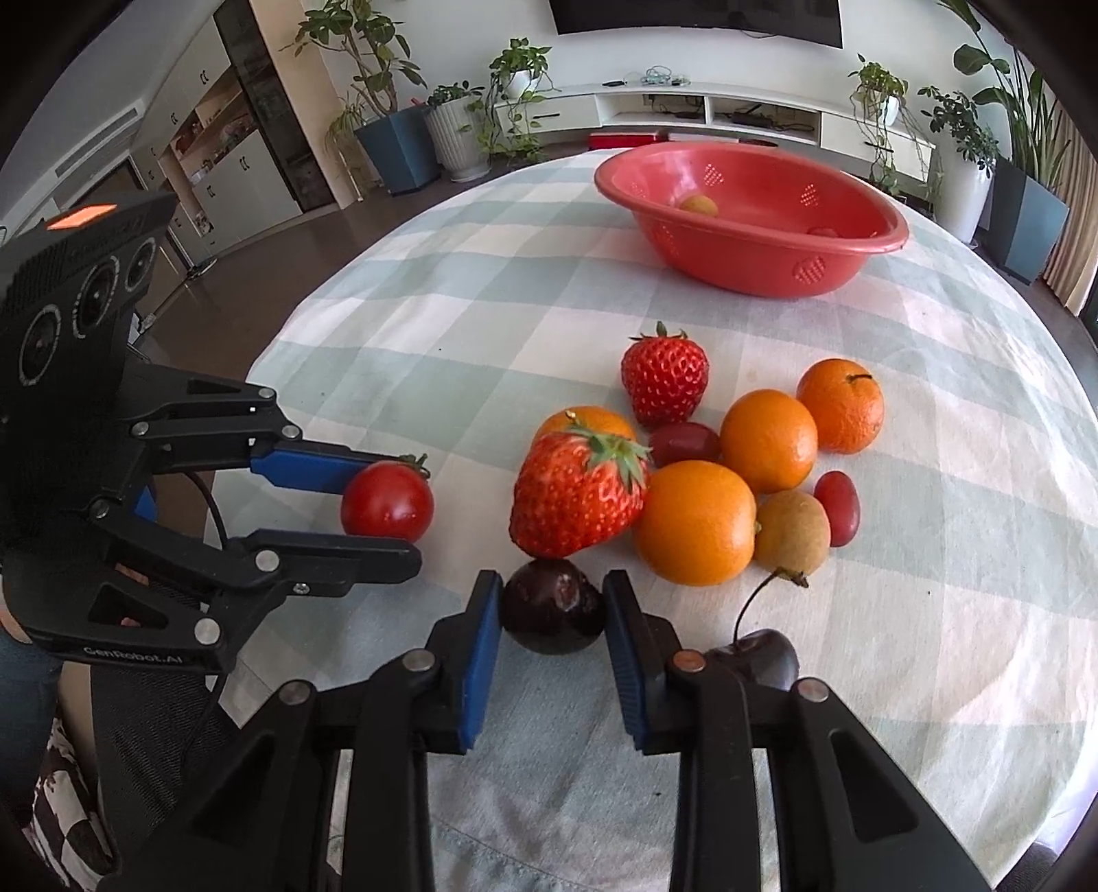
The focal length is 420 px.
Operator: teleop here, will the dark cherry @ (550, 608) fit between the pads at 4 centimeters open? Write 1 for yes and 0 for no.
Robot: 1
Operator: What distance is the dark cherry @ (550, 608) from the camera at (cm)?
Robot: 10.5 centimeters
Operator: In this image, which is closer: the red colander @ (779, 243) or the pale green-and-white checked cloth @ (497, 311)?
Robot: the red colander
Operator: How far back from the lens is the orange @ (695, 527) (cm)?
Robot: 11.2 centimeters
